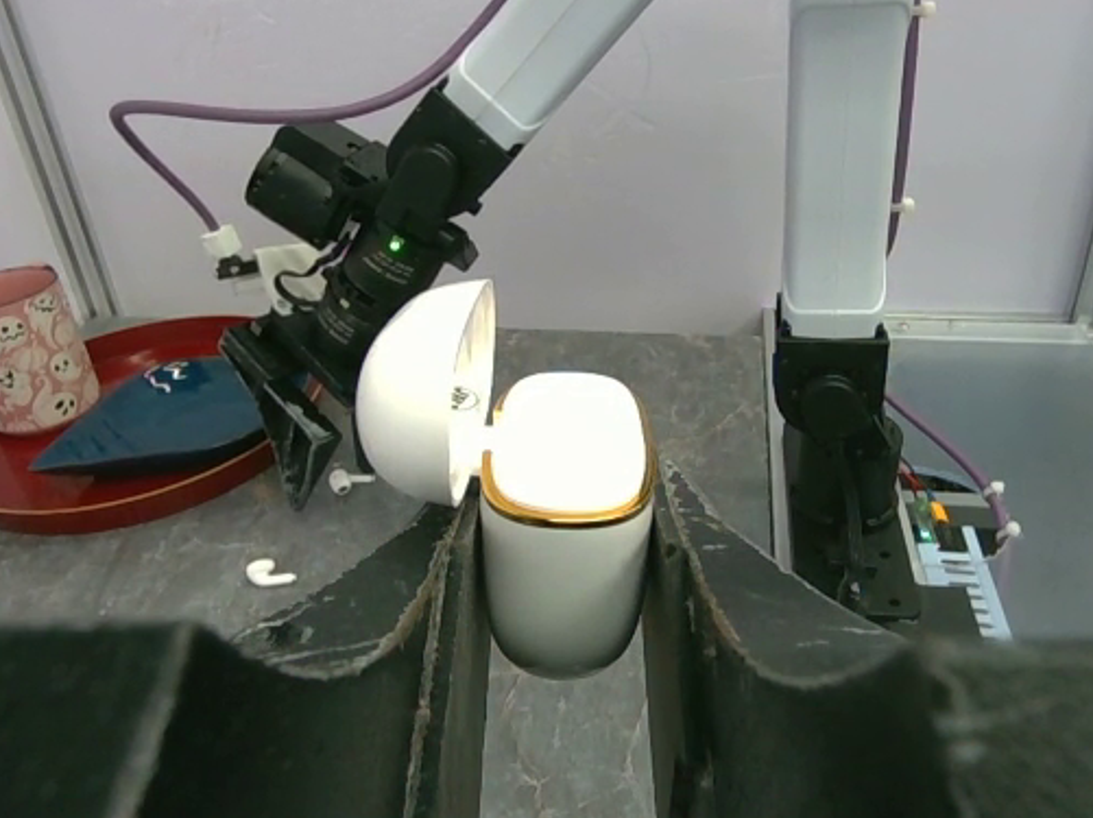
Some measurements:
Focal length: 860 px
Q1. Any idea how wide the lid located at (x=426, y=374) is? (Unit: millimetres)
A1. 20 millimetres

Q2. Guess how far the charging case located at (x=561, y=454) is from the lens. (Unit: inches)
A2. 4.5 inches

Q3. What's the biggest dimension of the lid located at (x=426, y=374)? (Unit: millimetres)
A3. 32 millimetres

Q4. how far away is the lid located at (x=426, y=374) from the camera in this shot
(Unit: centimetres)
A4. 12.1 centimetres

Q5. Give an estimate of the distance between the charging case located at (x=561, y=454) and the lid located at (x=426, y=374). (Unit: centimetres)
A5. 2.3 centimetres

